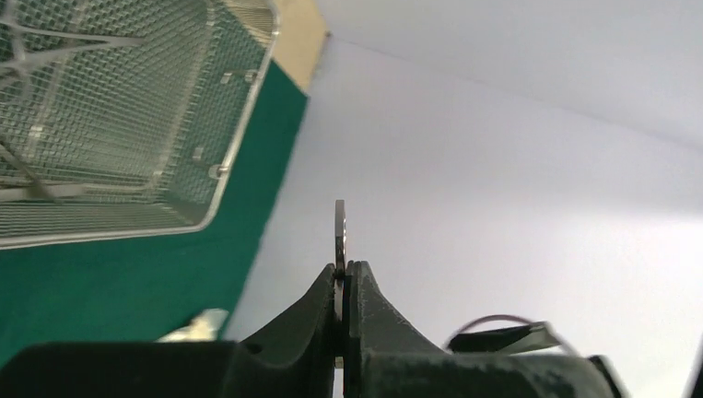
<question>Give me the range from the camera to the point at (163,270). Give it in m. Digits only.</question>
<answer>0.520</answer>
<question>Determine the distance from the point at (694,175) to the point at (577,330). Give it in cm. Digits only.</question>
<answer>40.6</answer>
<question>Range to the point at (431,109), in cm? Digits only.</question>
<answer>85.6</answer>
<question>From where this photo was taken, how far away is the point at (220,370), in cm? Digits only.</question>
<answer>3.3</answer>
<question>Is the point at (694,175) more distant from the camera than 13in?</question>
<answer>yes</answer>
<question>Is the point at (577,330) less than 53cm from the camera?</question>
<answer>no</answer>
